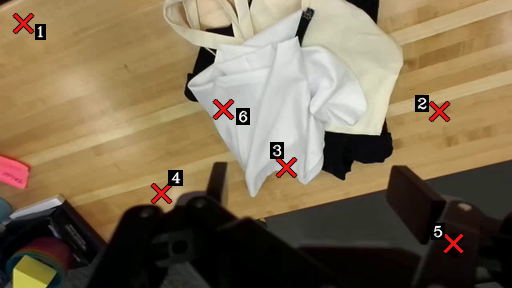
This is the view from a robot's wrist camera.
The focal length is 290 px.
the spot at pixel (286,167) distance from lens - 0.605 m
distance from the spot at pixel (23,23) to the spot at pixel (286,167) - 0.535 m
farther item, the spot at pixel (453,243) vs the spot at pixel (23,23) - the spot at pixel (23,23)
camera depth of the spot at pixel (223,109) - 0.501 m
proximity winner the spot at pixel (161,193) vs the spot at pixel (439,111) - the spot at pixel (439,111)
